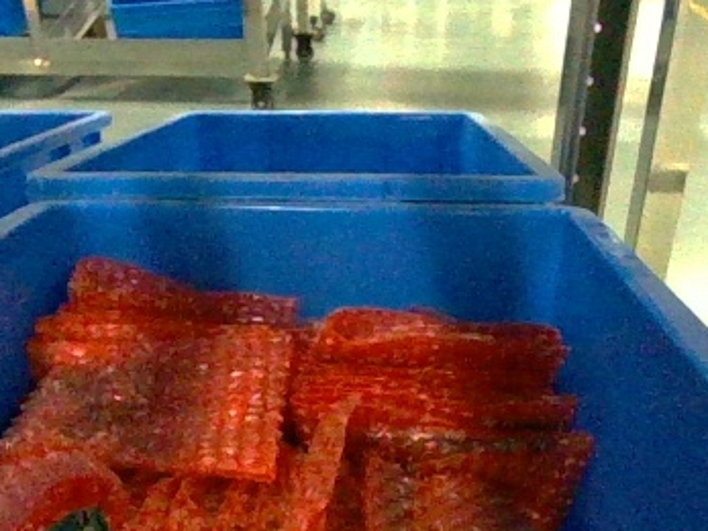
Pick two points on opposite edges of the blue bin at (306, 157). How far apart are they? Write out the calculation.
Actual span ≈ 35.5 cm
Edge pixels: (76, 157), (535, 157)
Span in the image = 535 − 76 = 459 px
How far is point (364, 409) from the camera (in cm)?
42.6
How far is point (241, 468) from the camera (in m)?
0.369
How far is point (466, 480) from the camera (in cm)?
41.8
